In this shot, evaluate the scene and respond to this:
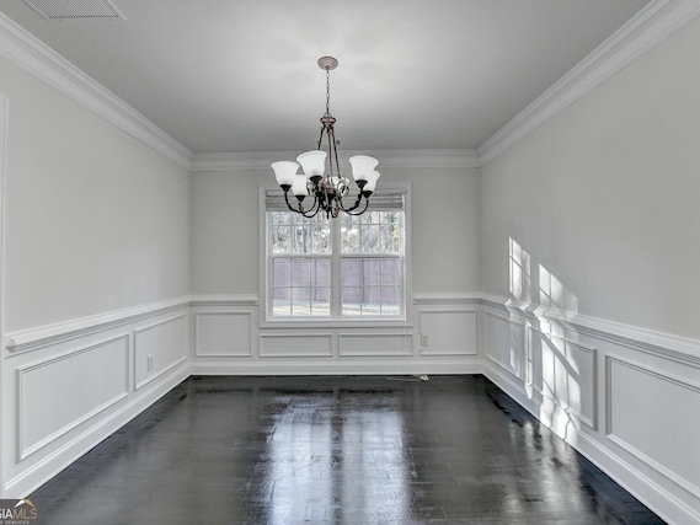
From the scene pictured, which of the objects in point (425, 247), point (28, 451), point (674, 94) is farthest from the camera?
point (425, 247)

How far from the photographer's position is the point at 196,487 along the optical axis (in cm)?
248

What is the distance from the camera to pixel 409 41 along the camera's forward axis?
2.43 meters

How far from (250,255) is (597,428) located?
3.66 meters

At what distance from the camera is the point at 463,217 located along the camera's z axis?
4.87 m

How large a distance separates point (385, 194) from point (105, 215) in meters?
2.80

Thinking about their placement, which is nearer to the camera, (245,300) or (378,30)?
(378,30)

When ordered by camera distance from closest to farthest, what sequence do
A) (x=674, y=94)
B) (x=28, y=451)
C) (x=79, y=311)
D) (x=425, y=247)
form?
(x=674, y=94), (x=28, y=451), (x=79, y=311), (x=425, y=247)

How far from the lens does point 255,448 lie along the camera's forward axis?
117 inches

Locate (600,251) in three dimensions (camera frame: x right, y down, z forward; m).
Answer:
(1.57, -0.07, 2.66)

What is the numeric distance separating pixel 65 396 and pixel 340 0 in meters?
2.86

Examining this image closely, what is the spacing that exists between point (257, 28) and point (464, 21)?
1.10m

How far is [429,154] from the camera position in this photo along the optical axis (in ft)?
15.7

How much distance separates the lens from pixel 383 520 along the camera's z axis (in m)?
2.14

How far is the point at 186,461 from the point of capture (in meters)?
2.79

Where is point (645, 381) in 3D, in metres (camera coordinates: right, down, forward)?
(1.60, 0.65, 2.30)

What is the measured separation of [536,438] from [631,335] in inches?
46.5

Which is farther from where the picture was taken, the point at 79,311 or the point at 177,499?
the point at 79,311

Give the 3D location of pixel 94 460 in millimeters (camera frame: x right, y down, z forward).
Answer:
(-1676, 1298, 2824)

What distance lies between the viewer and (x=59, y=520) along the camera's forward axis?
85.5 inches

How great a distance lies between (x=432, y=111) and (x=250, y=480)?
3.02m

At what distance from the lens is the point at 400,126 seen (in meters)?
3.93

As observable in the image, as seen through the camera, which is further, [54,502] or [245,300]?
[245,300]
